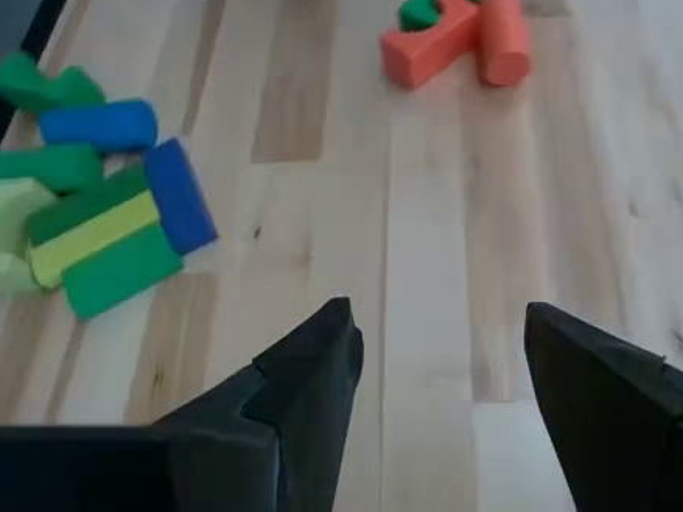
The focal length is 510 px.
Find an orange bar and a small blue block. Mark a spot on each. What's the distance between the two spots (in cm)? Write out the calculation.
Orange bar: pixel (417, 52), depth ≈ 31.0 cm
Small blue block: pixel (187, 218), depth ≈ 28.9 cm
Difference across the image ≈ 16.8 cm
Depth difference = 31.0 − 28.9 = 2.1 cm
Distance = √(difference across the image² + depth difference²) = √(16.8² + 2.1²) = 16.9 cm
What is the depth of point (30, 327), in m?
0.28
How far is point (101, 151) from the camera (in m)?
0.33
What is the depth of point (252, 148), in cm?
32.6
